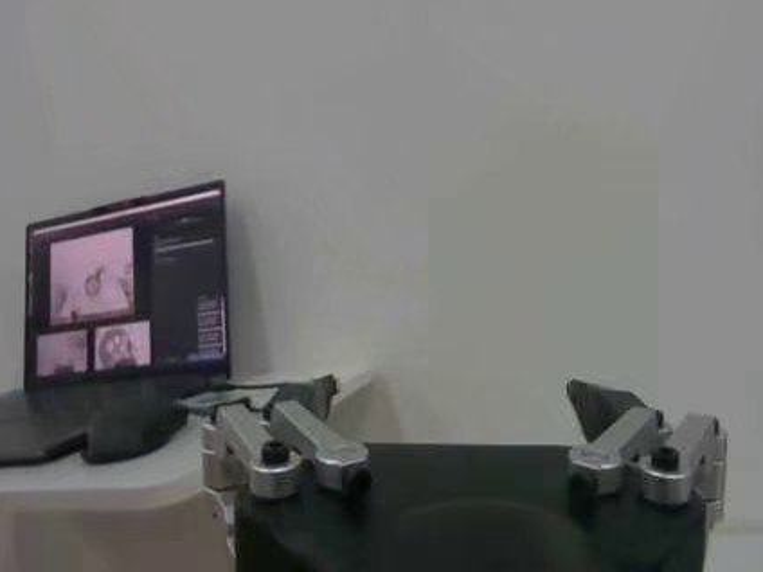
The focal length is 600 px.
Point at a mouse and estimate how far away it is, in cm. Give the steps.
Pixel: (134, 429)
Edge pixels: (88, 438), (184, 422)
Size in the image = sqrt((184 - 88)^2 + (438 - 422)^2) = 97 px
True size ≈ 7.7 cm
Distance from the camera = focal length * true size / size in the image = 600 * 7.7 / 97 = 47.6 cm
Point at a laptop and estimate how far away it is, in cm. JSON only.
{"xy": [126, 281], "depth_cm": 77.0}
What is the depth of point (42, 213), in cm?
86.0
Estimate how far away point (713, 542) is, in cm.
56.6
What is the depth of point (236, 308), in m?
0.756
